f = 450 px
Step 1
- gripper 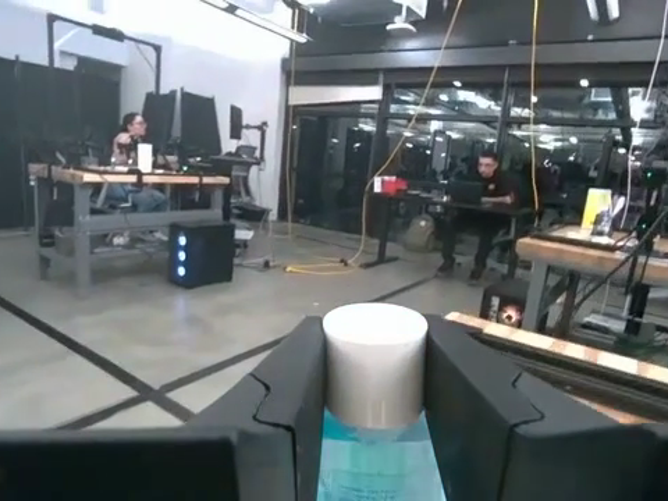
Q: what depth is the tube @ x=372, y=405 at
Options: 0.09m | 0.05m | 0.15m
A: 0.09m
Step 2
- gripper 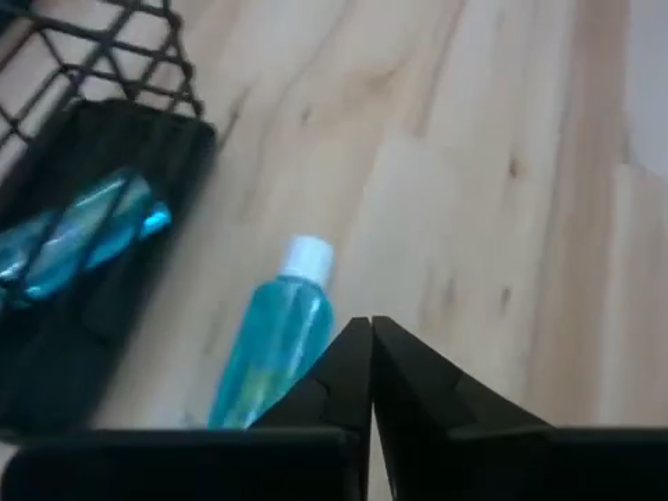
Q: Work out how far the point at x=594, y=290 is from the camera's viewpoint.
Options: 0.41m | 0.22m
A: 0.22m
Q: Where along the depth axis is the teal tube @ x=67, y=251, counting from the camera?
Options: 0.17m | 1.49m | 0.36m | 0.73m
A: 0.17m
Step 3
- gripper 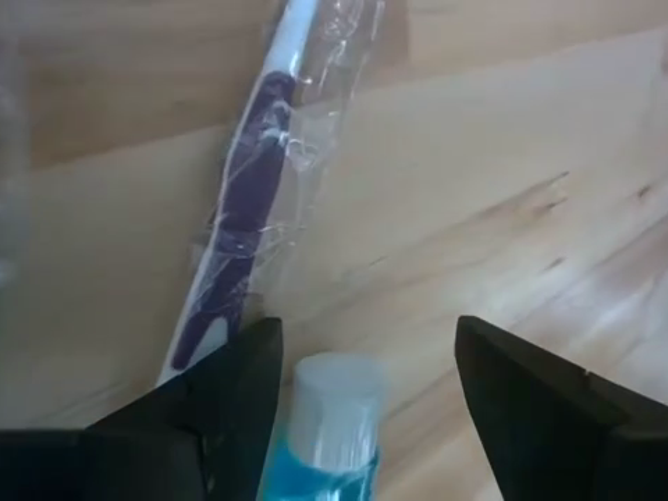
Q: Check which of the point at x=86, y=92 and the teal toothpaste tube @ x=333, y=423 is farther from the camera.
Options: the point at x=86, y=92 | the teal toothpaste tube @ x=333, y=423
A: the teal toothpaste tube @ x=333, y=423
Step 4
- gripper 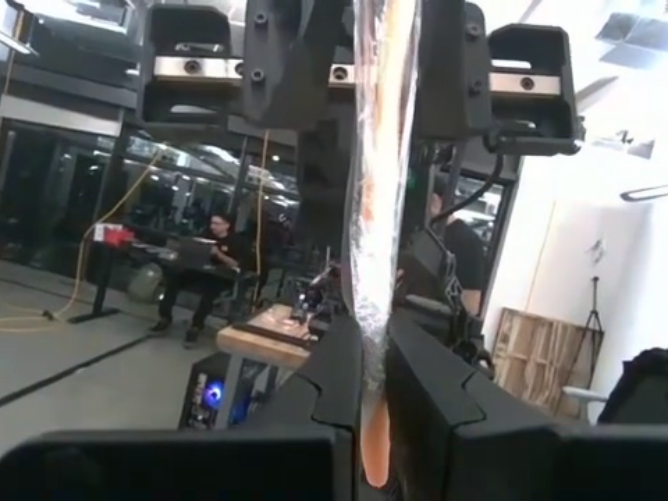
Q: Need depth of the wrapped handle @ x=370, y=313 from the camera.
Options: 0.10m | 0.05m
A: 0.10m
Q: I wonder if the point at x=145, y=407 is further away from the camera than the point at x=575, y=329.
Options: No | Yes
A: No
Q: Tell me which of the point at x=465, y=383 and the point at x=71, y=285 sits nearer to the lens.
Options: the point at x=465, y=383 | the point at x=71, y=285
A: the point at x=465, y=383
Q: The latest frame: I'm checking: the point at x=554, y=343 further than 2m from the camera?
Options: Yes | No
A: Yes
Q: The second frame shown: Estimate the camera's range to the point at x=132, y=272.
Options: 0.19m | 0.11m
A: 0.19m
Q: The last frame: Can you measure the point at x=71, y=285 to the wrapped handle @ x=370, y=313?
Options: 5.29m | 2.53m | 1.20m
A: 5.29m
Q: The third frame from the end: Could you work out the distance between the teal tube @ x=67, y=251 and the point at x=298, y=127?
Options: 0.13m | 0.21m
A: 0.13m
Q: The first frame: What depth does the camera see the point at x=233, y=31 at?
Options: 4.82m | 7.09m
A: 4.82m
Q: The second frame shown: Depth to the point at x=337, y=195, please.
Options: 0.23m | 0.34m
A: 0.23m
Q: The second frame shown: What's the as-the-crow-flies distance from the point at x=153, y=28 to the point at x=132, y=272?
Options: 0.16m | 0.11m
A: 0.16m
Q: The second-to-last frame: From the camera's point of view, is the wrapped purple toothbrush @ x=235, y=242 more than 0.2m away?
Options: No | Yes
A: No
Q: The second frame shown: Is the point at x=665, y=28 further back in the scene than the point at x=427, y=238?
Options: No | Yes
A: Yes
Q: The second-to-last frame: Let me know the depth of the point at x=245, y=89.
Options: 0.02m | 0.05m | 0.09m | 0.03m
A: 0.09m
